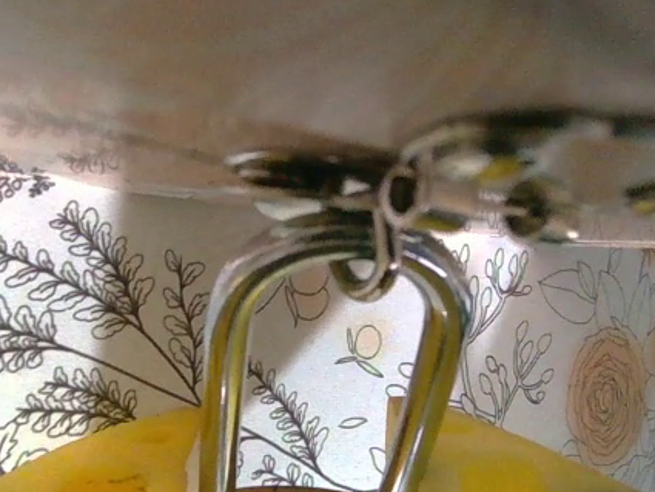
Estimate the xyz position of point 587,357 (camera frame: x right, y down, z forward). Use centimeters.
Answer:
(7.0, 3.0, 16.9)

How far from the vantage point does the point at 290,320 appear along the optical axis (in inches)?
4.41

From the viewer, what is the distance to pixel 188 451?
0.086m

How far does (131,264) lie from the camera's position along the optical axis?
0.309 ft

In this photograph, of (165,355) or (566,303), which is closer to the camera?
(165,355)

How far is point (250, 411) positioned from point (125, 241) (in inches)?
1.48

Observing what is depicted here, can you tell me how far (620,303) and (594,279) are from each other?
0.049 feet

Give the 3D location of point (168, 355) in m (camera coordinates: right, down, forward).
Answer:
(-0.026, 0.018, 0.098)

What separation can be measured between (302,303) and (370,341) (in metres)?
0.019

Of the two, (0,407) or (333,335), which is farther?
(333,335)

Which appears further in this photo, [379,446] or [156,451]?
[379,446]

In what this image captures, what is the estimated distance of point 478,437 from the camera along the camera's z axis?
82mm

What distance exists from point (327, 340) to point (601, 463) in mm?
102

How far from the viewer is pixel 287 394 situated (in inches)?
4.41

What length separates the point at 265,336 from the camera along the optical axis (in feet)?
0.358

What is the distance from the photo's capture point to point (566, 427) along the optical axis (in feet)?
0.534

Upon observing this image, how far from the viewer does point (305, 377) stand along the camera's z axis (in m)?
0.114

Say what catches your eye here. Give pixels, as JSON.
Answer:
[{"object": "silvery shackle", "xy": [430, 360]}]
